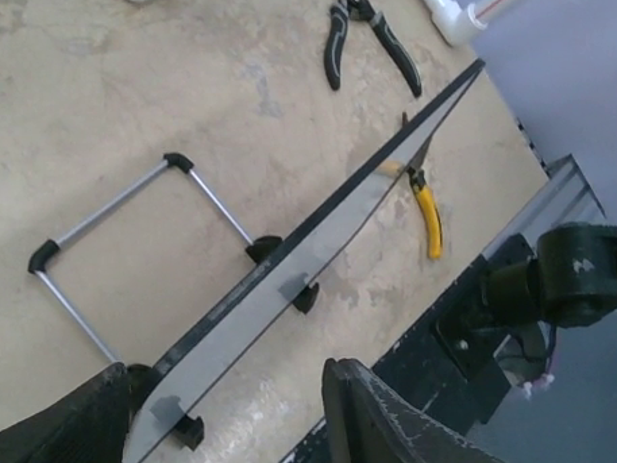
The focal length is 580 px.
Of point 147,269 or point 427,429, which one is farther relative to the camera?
point 147,269

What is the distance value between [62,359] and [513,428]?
44.5 cm

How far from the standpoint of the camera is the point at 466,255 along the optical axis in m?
0.640

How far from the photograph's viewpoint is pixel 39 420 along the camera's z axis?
9.1cm

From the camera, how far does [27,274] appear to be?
375 millimetres

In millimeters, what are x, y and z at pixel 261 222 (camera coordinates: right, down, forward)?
(-41, -8, 499)

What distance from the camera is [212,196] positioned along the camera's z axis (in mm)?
475

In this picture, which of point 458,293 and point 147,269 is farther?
point 458,293

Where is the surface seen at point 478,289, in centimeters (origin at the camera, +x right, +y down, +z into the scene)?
(17.8, 6.2, 62.1)

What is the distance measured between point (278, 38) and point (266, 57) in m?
0.030

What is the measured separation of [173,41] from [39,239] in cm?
21.7

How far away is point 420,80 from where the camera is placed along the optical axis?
0.674m

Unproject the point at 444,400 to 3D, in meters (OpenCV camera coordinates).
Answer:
(0.128, 0.160, 0.547)

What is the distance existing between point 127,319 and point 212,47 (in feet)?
0.858

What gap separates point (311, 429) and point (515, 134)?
493 mm

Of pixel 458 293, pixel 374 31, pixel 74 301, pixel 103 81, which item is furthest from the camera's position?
pixel 374 31

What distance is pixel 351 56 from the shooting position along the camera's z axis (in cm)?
63.2

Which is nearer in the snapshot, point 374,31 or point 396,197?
point 396,197

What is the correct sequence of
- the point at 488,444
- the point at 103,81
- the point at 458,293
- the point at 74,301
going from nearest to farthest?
the point at 74,301 → the point at 103,81 → the point at 488,444 → the point at 458,293

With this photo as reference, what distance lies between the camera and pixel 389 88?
651 mm

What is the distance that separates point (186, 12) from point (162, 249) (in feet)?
0.738

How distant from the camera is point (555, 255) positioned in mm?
533

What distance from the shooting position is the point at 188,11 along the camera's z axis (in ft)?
1.719
